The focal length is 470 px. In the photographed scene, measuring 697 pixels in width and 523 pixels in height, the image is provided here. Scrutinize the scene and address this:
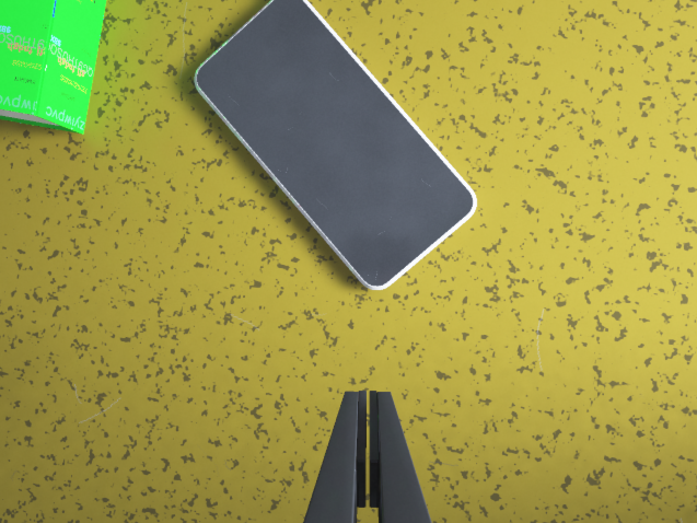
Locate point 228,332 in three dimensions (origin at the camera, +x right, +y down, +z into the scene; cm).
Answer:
(-6.4, 3.8, 25.0)

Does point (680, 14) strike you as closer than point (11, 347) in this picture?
Yes

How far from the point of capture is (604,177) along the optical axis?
0.23m

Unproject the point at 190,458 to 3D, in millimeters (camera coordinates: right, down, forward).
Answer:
(-85, 106, 252)

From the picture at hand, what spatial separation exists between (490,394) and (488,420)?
14 mm

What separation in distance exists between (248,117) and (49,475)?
22.3cm

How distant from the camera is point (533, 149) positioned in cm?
23.7

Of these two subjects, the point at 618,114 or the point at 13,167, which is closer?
the point at 618,114

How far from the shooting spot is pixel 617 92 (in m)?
0.23

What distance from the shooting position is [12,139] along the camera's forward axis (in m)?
0.26

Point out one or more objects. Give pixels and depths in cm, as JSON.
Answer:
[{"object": "phone", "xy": [335, 141], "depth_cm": 23.6}]

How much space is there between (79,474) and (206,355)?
0.321ft

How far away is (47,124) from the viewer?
0.834ft

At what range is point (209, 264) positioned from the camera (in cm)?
25.0

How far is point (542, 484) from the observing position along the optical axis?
23.9 centimetres

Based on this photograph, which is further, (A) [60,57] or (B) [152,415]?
(B) [152,415]

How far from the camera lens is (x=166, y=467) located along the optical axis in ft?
0.83

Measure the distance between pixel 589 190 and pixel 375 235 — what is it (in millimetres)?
110
